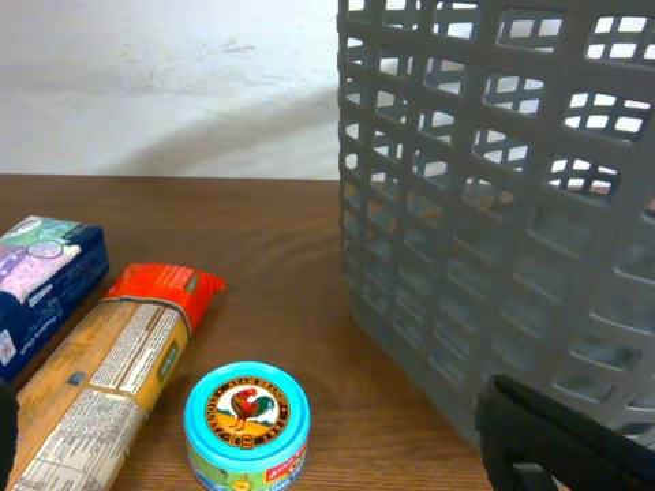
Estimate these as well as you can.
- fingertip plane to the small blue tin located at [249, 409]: 12cm.
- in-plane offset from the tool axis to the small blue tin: 1cm to the left / 13cm down.
